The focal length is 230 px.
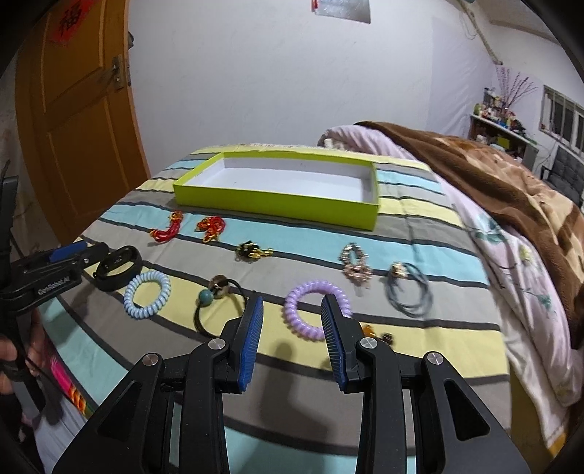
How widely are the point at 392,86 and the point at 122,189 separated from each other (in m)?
1.83

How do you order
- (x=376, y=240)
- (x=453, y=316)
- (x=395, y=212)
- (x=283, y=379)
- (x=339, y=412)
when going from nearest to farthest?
(x=339, y=412)
(x=283, y=379)
(x=453, y=316)
(x=376, y=240)
(x=395, y=212)

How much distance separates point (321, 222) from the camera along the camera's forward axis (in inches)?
10.11

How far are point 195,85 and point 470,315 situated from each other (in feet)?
4.74

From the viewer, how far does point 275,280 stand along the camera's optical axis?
0.638ft

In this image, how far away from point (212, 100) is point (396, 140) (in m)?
1.03

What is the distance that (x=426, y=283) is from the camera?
0.18 metres

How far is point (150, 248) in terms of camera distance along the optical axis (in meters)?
0.23

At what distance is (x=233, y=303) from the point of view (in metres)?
0.18

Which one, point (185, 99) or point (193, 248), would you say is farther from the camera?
point (185, 99)

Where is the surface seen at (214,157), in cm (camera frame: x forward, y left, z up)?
(37.5, 13.8, 16.1)

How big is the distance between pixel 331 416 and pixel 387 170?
15.49 inches

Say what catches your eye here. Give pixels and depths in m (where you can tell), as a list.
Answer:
- black wristband (119, 266): 0.209 m
- purple coil band (310, 310)
- pink chain (356, 268)
- dark gold brooch (252, 252): 0.213 m
- empty lime-green box (277, 204): 0.254 m
- brown blanket (511, 182)

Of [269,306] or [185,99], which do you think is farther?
[185,99]

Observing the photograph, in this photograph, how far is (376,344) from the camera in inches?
2.90

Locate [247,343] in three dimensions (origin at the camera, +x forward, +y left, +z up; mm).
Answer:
(80, 17, -38)

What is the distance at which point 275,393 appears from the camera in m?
0.12

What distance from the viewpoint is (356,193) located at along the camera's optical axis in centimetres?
30.8
